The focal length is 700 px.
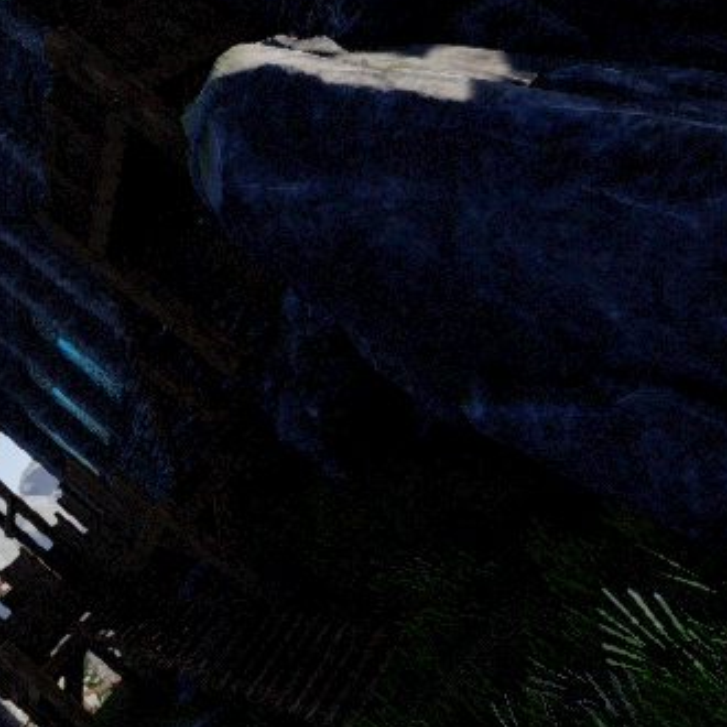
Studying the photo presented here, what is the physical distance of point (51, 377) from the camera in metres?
20.6

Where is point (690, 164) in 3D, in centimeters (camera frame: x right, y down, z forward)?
(174, -108, 420)

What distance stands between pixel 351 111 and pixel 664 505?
155 inches

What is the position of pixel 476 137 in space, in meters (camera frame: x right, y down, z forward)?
(0.66, -1.38, 4.52)

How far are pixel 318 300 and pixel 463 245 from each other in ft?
8.82

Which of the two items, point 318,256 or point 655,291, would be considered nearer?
point 655,291

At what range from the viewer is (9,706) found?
149 ft

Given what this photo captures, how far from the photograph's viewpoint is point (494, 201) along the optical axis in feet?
15.2

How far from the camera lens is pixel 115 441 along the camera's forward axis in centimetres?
2180

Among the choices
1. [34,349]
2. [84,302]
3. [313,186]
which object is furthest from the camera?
[34,349]

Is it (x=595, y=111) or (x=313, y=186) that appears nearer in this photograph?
(x=595, y=111)

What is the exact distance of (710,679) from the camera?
17.5ft

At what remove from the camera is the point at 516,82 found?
507cm

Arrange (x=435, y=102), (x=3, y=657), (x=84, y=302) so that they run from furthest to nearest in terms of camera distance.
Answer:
(x=84, y=302), (x=3, y=657), (x=435, y=102)

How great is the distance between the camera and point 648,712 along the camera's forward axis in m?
5.94

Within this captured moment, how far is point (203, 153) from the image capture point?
5.90m

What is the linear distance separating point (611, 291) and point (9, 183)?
15.8 metres

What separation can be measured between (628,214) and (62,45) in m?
7.07

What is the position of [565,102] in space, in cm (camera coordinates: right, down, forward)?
(115, -153, 444)

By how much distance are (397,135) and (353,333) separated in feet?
20.3

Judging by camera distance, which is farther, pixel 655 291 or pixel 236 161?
pixel 236 161

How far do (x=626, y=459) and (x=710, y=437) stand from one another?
28.6 inches

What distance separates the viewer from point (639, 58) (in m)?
5.58
